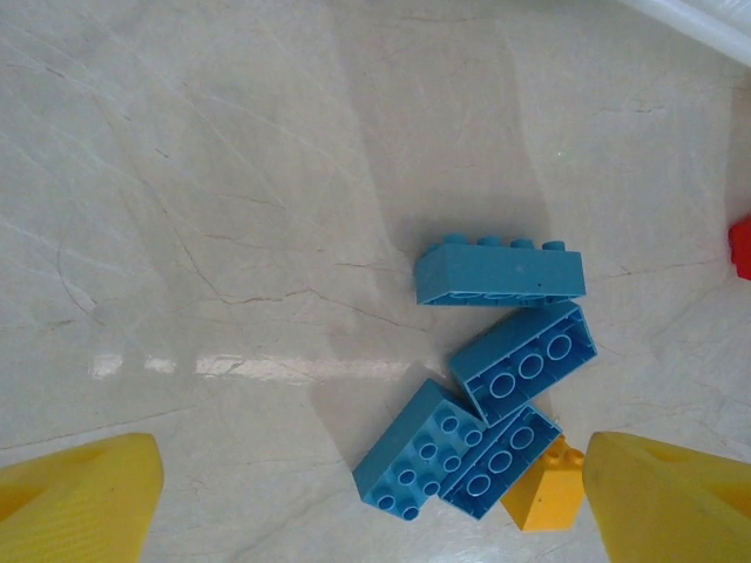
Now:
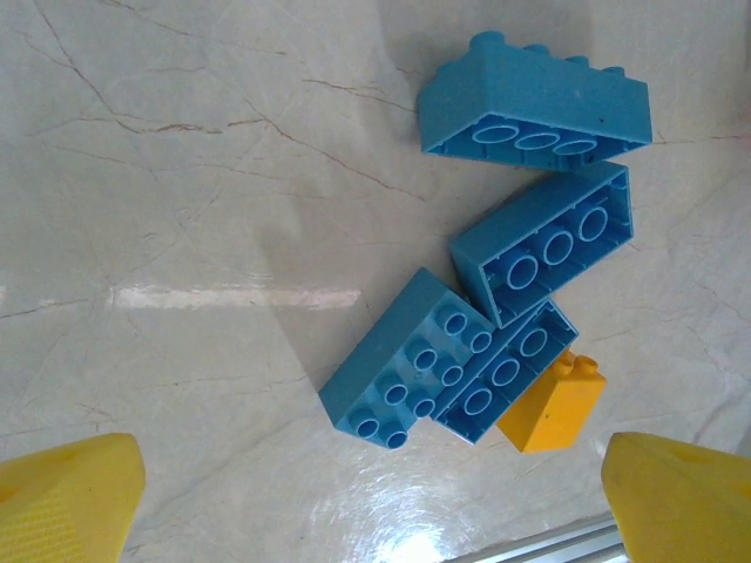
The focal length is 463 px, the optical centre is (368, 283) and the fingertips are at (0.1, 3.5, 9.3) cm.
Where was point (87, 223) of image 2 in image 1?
[199, 359]
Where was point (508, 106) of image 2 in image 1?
[464, 285]
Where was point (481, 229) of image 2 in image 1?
[469, 352]
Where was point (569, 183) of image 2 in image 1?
[537, 316]
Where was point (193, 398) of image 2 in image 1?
[260, 474]
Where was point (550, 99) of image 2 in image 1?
[497, 276]
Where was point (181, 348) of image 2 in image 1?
[253, 438]
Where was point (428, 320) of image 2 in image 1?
[430, 421]
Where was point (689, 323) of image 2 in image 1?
[695, 416]
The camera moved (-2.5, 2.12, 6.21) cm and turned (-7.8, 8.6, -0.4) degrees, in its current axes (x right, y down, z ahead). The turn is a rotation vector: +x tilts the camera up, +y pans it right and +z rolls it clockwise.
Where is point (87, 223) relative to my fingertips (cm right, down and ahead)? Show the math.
Same point in image 1: (199, 359)
Lens distortion: small
Without the rotation = (199, 359) rotated by (7.8, -8.6, 0.4) degrees = (118, 297)
Shift in y = 297 − 223 = 74 px
Pixels from centre = 297 − 283 = 14 px
Depth = (focal length × move down − pixels from centre × move ahead) / shift = (463 × 2.12 − 14 × 6.21) / 74 = (981.56 − 86.94) / 74 = 894.62 / 74 = 12.1 cm
Right of the camera ≈ -7.5 cm
Down from the camera ≈ -1.6 cm
From the fingertips = (right, down, depth) − fingertips = (-7.5, -1.6, 12.1) − (0.1, 3.5, 9.3) = (-7.6, -5.1, 2.8) cm
Between the fingers? no
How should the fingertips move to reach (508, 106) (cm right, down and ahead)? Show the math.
Same point in image 1: (464, 285)
Lens distortion: small
Without the rotation = (464, 285) rotated by (7.8, -8.6, 0.4) degrees = (394, 223)
Shift in y = 223 − 106 = 117 px
Pixels from centre = 223 − 283 = -60 px
Depth = (focal length × move down − pixels from centre × move ahead) / shift = (463 × 2.12 − (-60) × 6.21) / 117 = (981.56 − (-372.6)) / 117 = 1354.16 / 117 = 11.6 cm
Right of the camera = (x − centre x) × depth / focal length = (508 − 368) × 11.6 / 463 = 3.5 cm
Down from the camera = (y − centre y) × depth / focal length = (106 − 283) × 11.6 / 463 = -4.4 cm
From the fingertips = (right, down, depth) − fingertips = (3.5, -4.4, 11.6) − (0.1, 3.5, 9.3) = (3.4, -7.9, 2.3) cm
Between the fingers? no
